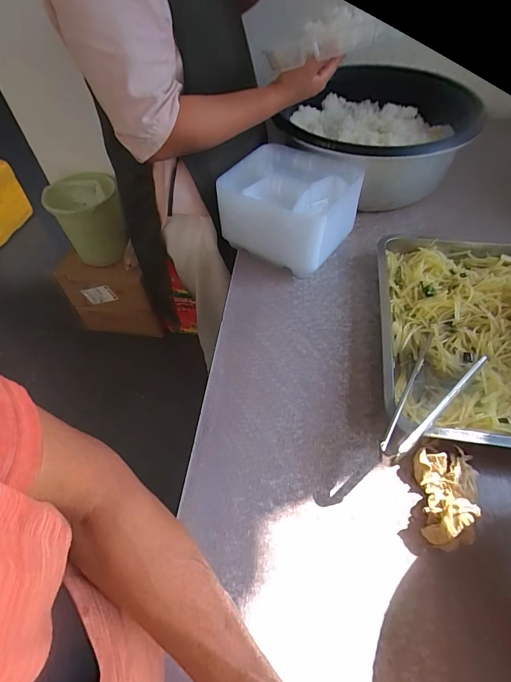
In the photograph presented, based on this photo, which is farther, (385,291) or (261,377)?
(385,291)

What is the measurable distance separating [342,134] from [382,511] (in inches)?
30.27

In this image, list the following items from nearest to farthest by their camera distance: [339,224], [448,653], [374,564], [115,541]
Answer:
1. [115,541]
2. [448,653]
3. [339,224]
4. [374,564]

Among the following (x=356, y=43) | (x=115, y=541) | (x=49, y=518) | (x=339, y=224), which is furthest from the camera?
(x=339, y=224)

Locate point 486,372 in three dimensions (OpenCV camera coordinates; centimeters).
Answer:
(32.3, 4.4, 51.1)

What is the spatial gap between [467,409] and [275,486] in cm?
26.4

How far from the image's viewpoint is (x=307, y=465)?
1.528ft

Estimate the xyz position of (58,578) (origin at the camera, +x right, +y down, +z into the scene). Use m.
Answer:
(-0.107, 0.129, 0.199)

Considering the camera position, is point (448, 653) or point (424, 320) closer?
point (448, 653)

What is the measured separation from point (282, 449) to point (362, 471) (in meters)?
0.102

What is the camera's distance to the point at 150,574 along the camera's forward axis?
0.244m

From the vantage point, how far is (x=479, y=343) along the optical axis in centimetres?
53.1

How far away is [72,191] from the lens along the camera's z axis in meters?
1.308

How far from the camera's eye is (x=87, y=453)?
25.0 cm

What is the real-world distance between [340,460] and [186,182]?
1.714 feet

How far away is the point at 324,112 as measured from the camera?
80.1 cm

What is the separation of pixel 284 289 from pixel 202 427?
279mm

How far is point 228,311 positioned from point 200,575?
0.420 m

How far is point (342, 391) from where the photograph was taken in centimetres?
52.3

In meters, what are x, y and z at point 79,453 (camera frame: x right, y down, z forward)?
(-0.117, 0.075, 0.244)

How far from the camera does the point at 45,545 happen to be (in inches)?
7.62

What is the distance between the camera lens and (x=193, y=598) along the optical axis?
25.3 cm

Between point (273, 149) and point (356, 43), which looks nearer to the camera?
point (356, 43)
